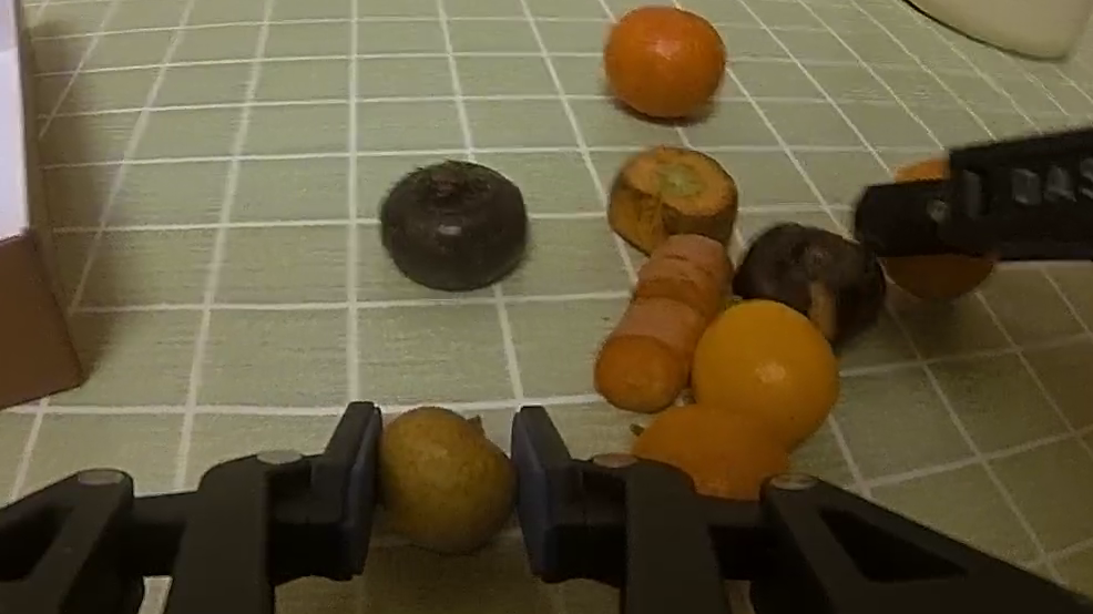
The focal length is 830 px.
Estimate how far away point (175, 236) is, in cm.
22.8
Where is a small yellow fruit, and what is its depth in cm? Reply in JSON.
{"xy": [446, 478], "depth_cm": 12.9}
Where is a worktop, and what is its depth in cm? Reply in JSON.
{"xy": [294, 99], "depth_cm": 29.1}
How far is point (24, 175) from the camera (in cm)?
17.1
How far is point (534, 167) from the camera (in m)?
0.262
